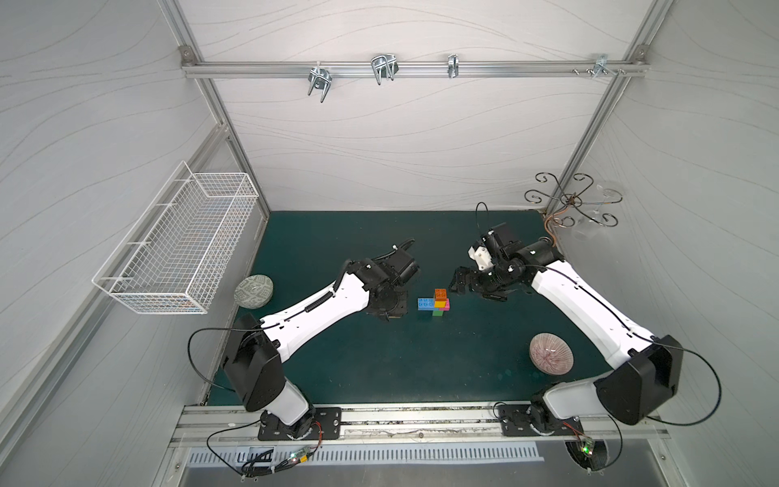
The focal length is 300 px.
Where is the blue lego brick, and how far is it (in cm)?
(422, 304), 90.7 cm
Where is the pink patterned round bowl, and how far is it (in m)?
(549, 353), 0.850 m
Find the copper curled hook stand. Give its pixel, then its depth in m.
(577, 198), 0.830 m
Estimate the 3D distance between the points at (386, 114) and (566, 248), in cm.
85.7
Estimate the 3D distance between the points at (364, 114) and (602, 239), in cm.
85.0
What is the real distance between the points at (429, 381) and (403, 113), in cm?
80.6
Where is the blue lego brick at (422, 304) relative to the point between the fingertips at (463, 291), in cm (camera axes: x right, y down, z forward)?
-10.2, 5.7, 11.1
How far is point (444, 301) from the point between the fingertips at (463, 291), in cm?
9.4
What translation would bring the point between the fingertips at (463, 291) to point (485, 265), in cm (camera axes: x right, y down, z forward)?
3.7, -7.7, -7.0
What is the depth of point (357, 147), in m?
1.040
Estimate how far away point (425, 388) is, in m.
0.806
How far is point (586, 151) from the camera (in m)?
1.030
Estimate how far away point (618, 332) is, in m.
0.448
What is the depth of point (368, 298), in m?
0.546
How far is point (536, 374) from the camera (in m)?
0.828
